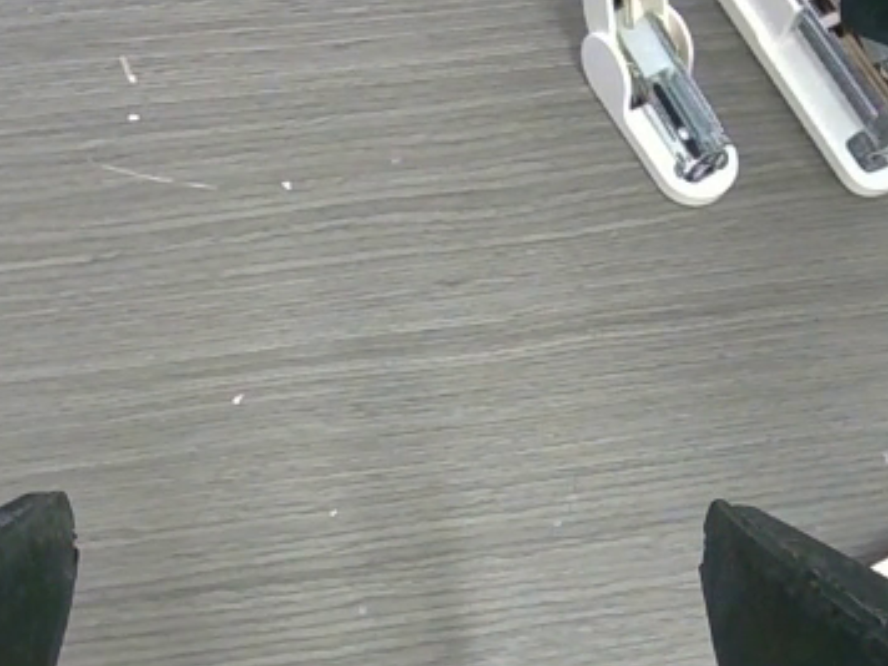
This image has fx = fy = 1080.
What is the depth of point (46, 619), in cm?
13.7
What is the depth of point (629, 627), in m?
0.320
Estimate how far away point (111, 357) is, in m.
0.332
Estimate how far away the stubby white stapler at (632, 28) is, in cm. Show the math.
Real size ≈ 3.3 cm
Opposite edges: (581, 42), (680, 17)
Size in pixels = √((680 - 581)² + (42 - 17)²) = 102 px
Depth = focal length · real size / size in pixels = 1080 · 3.3 / 102 = 34.9 cm
